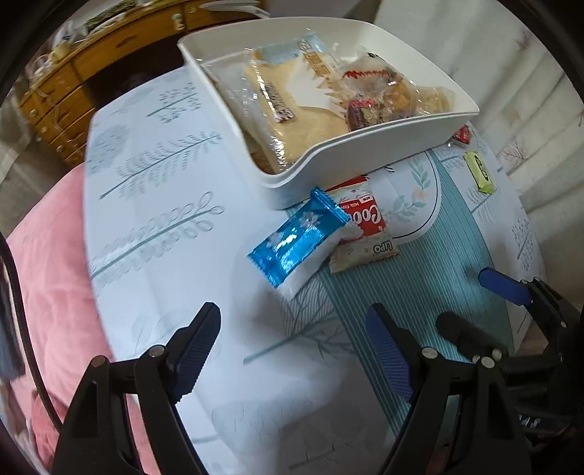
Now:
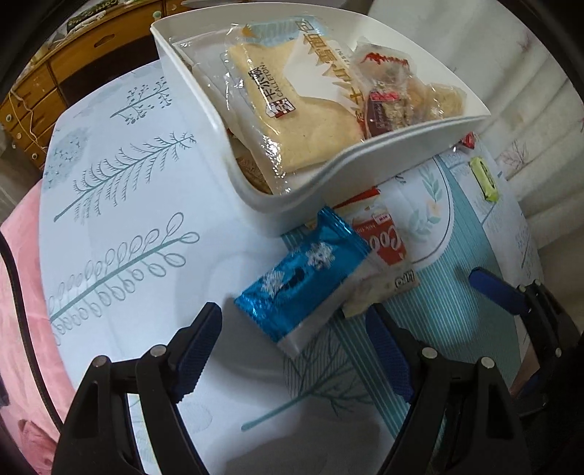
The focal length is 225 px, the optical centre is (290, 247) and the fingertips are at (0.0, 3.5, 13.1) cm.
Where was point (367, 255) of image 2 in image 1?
[346, 223]
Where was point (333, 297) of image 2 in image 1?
[318, 252]
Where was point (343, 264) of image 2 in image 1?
[326, 227]
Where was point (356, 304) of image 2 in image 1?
[340, 262]
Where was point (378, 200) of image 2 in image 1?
[364, 185]
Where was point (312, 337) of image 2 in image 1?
[304, 283]
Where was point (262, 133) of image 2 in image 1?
[270, 134]
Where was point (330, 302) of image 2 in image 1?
[317, 256]
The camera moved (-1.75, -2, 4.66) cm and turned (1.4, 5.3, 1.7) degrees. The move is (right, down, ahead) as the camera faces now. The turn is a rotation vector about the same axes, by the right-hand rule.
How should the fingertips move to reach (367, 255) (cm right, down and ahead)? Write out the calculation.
In image 1: (346, 223)
Lens distortion: small
Corrected for the turn = (346, 223) rotated by (-1.4, -5.3, -1.7) degrees = (324, 228)
Shift in x = 324 − 367 = -43 px
Pixels from centre = 324 − 290 = 34 px
Depth = (focal length × move right − pixels from centre × move ahead) ÷ shift = (225 × (-1.75) − 34 × 4.66) ÷ (-43) = (-393.75 − 158.44) ÷ (-43) = -552.19 ÷ (-43) = 12.8 cm
Right of the camera = (x − centre x) × depth ÷ focal length = (367 − 290) × 12.8 ÷ 225 = 4.4 cm
Down from the camera = (y − centre y) × depth ÷ focal length = (255 − 247) × 12.8 ÷ 225 = 0.5 cm
Offset = (right, down, depth) − fingertips = (4.4, 0.5, 12.8) − (0.0, 3.5, 13.1) = (4.4, -3.0, -0.3) cm
Is that point where the fingertips would close? no
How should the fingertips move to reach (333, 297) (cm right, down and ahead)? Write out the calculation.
In image 1: (318, 252)
Lens distortion: small
Corrected for the turn = (318, 252) rotated by (-1.4, -5.3, -1.7) degrees = (297, 257)
Shift in y = 257 − 297 = -40 px
Pixels from centre = 257 − 247 = 10 px
Depth = (focal length × move down − pixels from centre × move ahead) ÷ shift = (225 × (-2) − 10 × 4.66) ÷ (-40) = (-450 − 46.6) ÷ (-40) = -496.6 ÷ (-40) = 12.4 cm
Right of the camera = (x − centre x) × depth ÷ focal length = (333 − 290) × 12.4 ÷ 225 = 2.4 cm
Down from the camera = (y − centre y) × depth ÷ focal length = (297 − 247) × 12.4 ÷ 225 = 2.8 cm
Offset = (right, down, depth) − fingertips = (2.4, 2.8, 12.4) − (0.0, 3.5, 13.1) = (2.4, -0.7, -0.7) cm
Is that point where the fingertips would close? maybe
